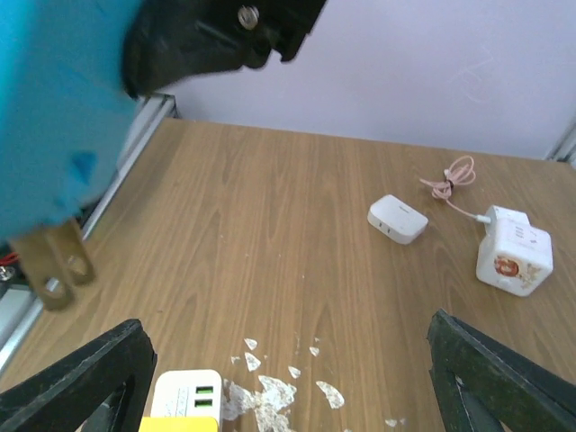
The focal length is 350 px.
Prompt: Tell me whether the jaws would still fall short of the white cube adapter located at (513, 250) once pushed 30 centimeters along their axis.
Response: No

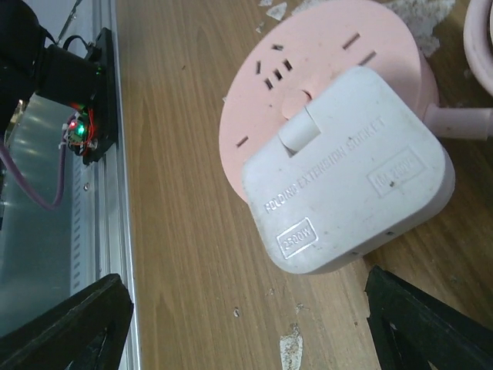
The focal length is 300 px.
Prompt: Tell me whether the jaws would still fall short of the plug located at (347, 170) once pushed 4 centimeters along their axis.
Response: No

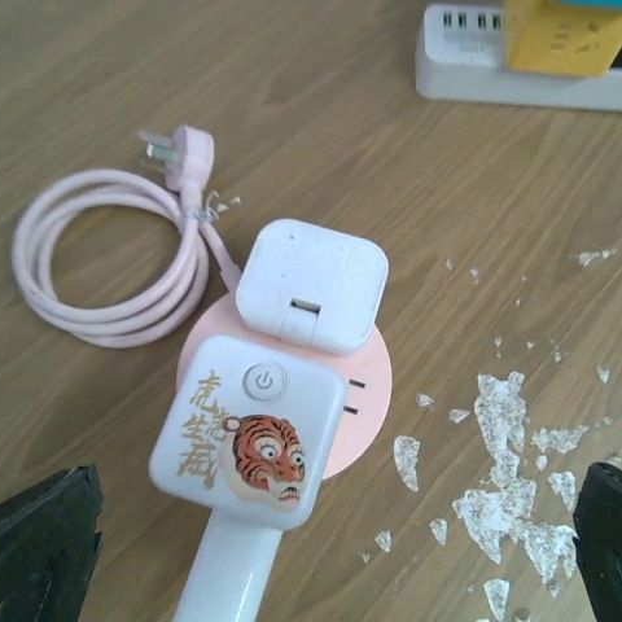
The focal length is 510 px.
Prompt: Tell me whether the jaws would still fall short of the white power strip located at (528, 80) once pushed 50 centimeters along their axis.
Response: No

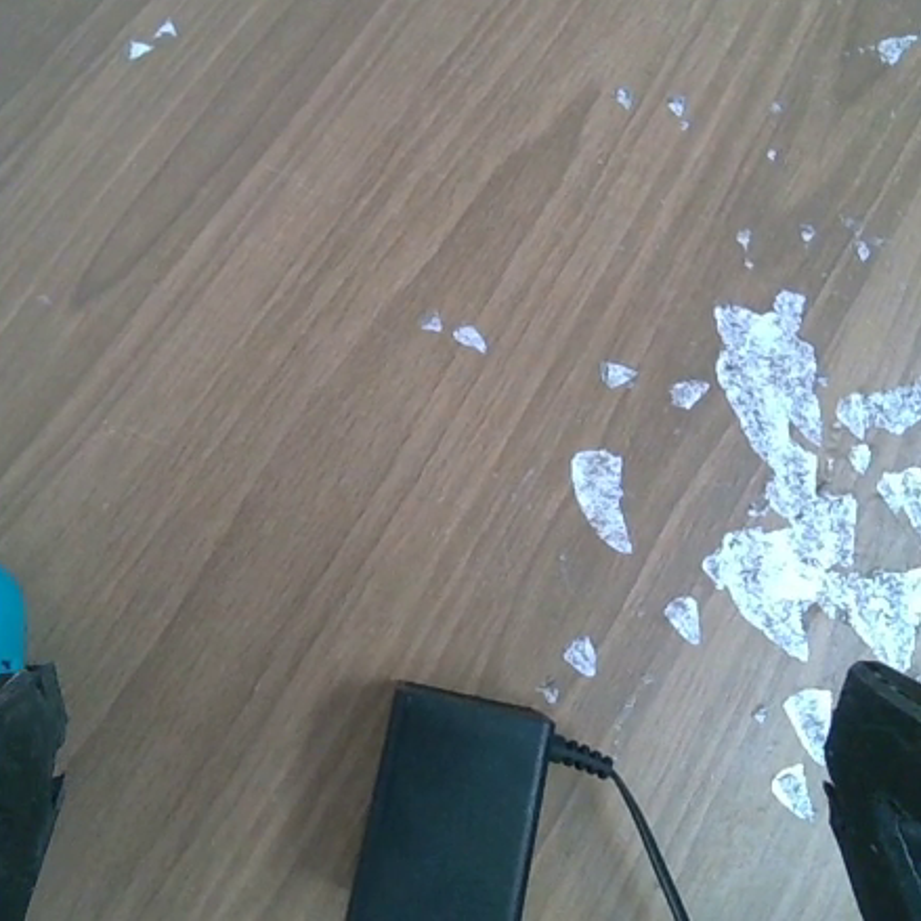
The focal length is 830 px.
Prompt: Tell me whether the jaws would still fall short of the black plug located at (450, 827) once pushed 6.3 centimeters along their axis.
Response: No

